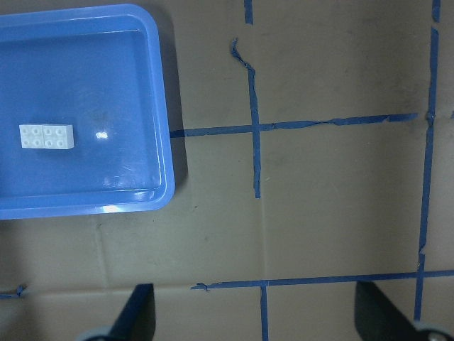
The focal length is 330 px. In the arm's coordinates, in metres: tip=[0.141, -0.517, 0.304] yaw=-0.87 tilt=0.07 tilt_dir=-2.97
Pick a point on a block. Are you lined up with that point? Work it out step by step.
Block: pixel (32, 138)
Spot straight below the gripper: (244, 174)
Error right in the picture ≈ -0.289 m
Error up in the picture ≈ 0.057 m
Picture right, in the arm's axes = (cos(yaw), sin(yaw)) = (cos(-0.87), sin(-0.87)) = (0.645, -0.764)
Picture up, in the arm's axes = (-sin(yaw), cos(yaw)) = (0.764, 0.645)
Move = error right × picture right + error up × picture up = -0.289 × (0.645, -0.764) + 0.057 × (0.764, 0.645) = (-0.143, 0.258) m
Target = tip + move = (0.141, -0.517) + (-0.143, 0.258) = (-0.002, -0.259) m
Distance to move = √((-0.143)² + 0.258²) = 0.295 m
Lined up (within 0.02 m)? 0.295 ≥ 0.02, so no
